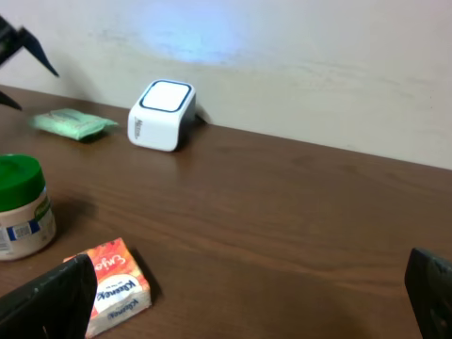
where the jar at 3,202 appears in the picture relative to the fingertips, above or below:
Above.
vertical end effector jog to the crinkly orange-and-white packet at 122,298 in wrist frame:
11.9 centimeters down.
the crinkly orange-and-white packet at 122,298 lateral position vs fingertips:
9.7 centimeters to the left.
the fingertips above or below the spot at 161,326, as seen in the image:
Above.
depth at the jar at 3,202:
25.4 centimeters.
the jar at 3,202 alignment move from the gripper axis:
20.5 centimeters to the left, then 6.1 centimeters down.
